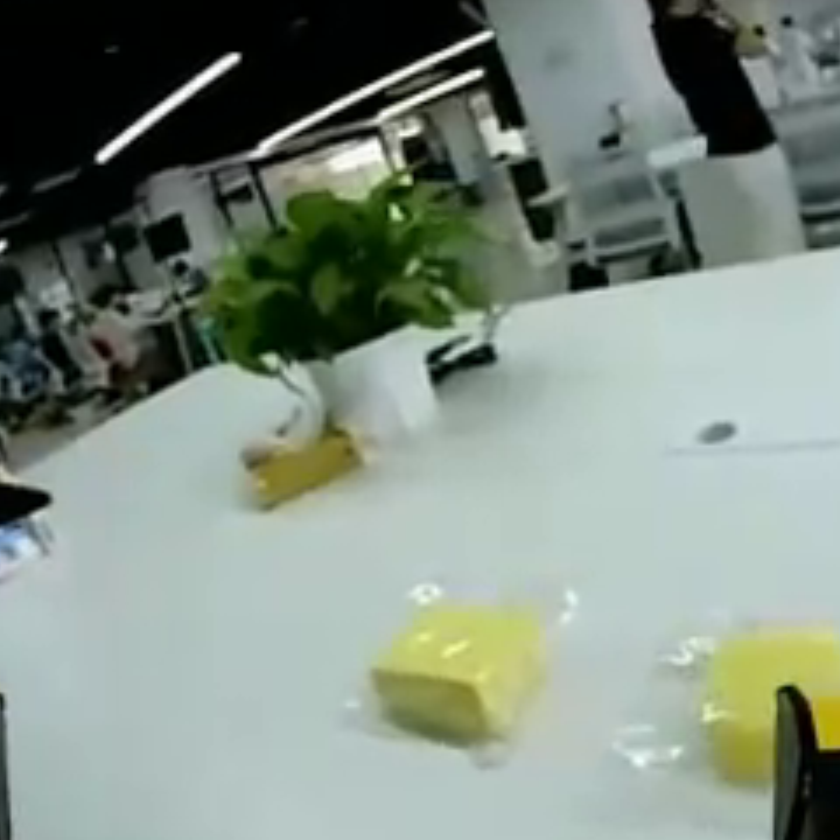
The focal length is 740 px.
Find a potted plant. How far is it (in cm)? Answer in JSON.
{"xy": [320, 302], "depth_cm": 78.7}
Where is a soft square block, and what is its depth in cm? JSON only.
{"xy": [460, 677], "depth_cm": 38.0}
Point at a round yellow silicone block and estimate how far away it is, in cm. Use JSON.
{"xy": [771, 659], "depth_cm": 29.6}
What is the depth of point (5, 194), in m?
5.182
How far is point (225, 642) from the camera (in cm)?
58.6
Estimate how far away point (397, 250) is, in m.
0.876
